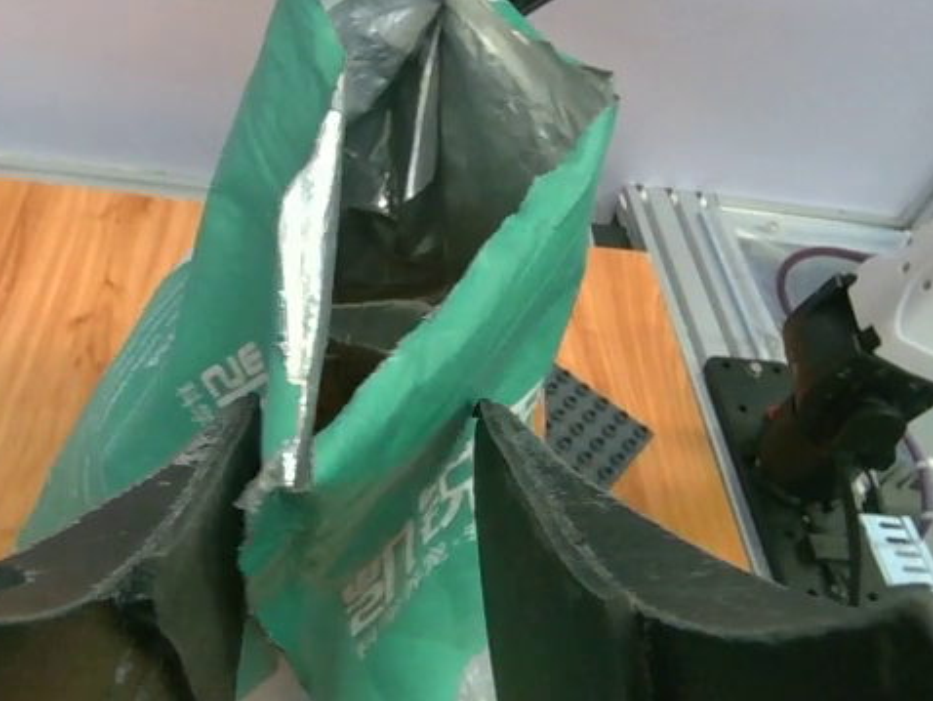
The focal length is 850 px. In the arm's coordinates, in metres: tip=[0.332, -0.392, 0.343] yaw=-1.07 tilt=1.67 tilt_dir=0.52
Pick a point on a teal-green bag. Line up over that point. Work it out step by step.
Teal-green bag: pixel (428, 194)
Where the gripper would land: below the image
Gap right in the image ≈ 0.011 m
Gap up in the image ≈ 0.053 m
Image right, in the arm's axes = (cos(yaw), sin(yaw)) = (cos(-1.07), sin(-1.07)) = (0.480, -0.877)
Image up, in the arm's axes = (-sin(yaw), cos(yaw)) = (0.877, 0.480)
Move = gap right · image right + gap up · image up = 0.011 · (0.480, -0.877) + 0.053 · (0.877, 0.480) = (0.052, 0.016) m
Goal = tip + move = (0.332, -0.392) + (0.052, 0.016) = (0.384, -0.376) m
Length of the move = √(0.052² + 0.016²) = 0.054 m
Lined up before the move (within 0.02 m)? 0.054 ≥ 0.02, so no
